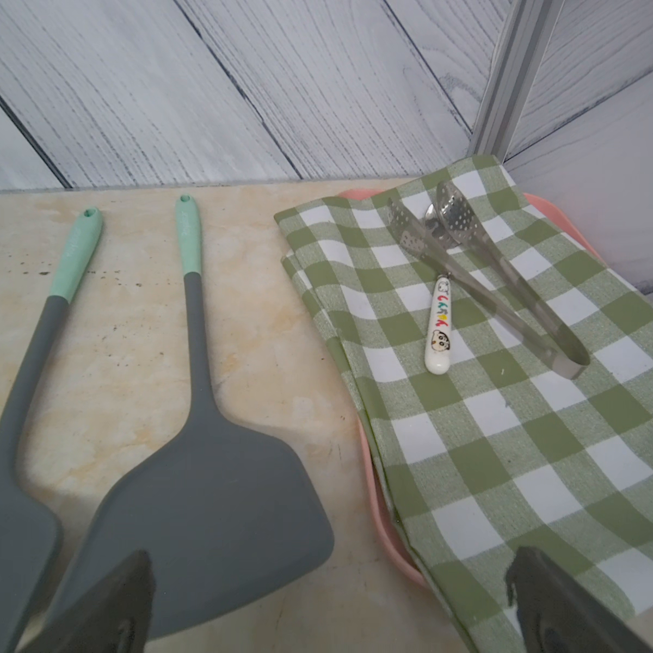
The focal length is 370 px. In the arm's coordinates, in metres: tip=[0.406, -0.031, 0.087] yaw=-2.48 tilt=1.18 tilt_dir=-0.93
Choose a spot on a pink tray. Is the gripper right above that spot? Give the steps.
Pink tray: pixel (387, 537)
Spot straight below the gripper: (328, 606)
Gap right in the picture ≈ 0.025 m
Gap up in the picture ≈ 0.024 m
Picture right, in the arm's axes = (cos(yaw), sin(yaw)) = (cos(-2.48), sin(-2.48)) = (-0.789, -0.614)
Picture up, in the arm's axes = (-sin(yaw), cos(yaw)) = (0.614, -0.789)
Move = gap right * picture right + gap up * picture up = 0.025 * (-0.789, -0.614) + 0.024 * (0.614, -0.789) = (-0.005, -0.034) m
New position = tip + move = (0.406, -0.031) + (-0.005, -0.034) = (0.401, -0.065) m
Distance to move = sqrt((-0.005)^2 + (-0.034)^2) = 0.034 m
Lined up (within 0.02 m)? 0.034 >= 0.02, so no
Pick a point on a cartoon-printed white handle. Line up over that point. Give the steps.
Cartoon-printed white handle: pixel (439, 333)
Spot straight below the gripper: (328, 606)
Gap right in the picture ≈ 0.064 m
Gap up in the picture ≈ 0.130 m
Picture right, in the arm's axes = (cos(yaw), sin(yaw)) = (cos(-2.48), sin(-2.48)) = (-0.789, -0.614)
Picture up, in the arm's axes = (-sin(yaw), cos(yaw)) = (0.614, -0.789)
Move = gap right * picture right + gap up * picture up = 0.064 * (-0.789, -0.614) + 0.130 * (0.614, -0.789) = (0.029, -0.142) m
New position = tip + move = (0.406, -0.031) + (0.029, -0.142) = (0.435, -0.173) m
Distance to move = sqrt(0.029^2 + (-0.142)^2) = 0.145 m
Lined up before the move (within 0.02 m)? 0.145 >= 0.02, so no
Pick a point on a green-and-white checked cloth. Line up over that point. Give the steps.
Green-and-white checked cloth: pixel (555, 440)
Spot straight below the gripper: (328, 606)
Gap right in the picture ≈ 0.118 m
Gap up in the picture ≈ 0.070 m
Picture right, in the arm's axes = (cos(yaw), sin(yaw)) = (cos(-2.48), sin(-2.48)) = (-0.789, -0.614)
Picture up, in the arm's axes = (-sin(yaw), cos(yaw)) = (0.614, -0.789)
Move = gap right * picture right + gap up * picture up = 0.118 * (-0.789, -0.614) + 0.070 * (0.614, -0.789) = (-0.050, -0.128) m
New position = tip + move = (0.406, -0.031) + (-0.050, -0.128) = (0.356, -0.159) m
Distance to move = sqrt((-0.050)^2 + (-0.128)^2) = 0.137 m
Lined up before the move (within 0.02 m)? 0.137 >= 0.02, so no
